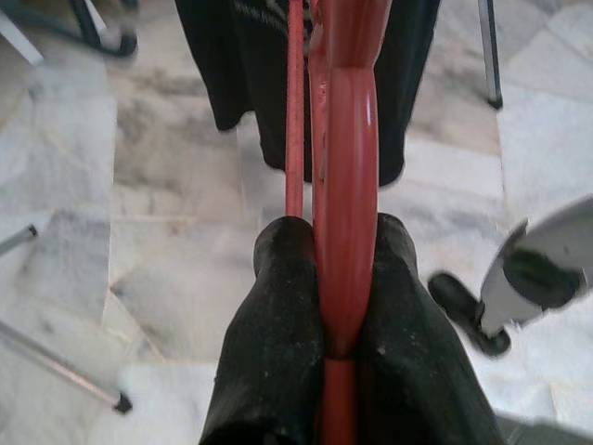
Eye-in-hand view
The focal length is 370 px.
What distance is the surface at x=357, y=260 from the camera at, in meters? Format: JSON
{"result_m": 0.062}
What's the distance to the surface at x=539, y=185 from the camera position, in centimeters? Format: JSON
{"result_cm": 82.6}
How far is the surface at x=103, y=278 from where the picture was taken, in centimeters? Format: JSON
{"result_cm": 76.9}
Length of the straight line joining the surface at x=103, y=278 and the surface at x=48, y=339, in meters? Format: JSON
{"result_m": 0.150}
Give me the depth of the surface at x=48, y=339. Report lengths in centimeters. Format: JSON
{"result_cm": 72.3}
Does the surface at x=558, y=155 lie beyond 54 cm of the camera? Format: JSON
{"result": true}
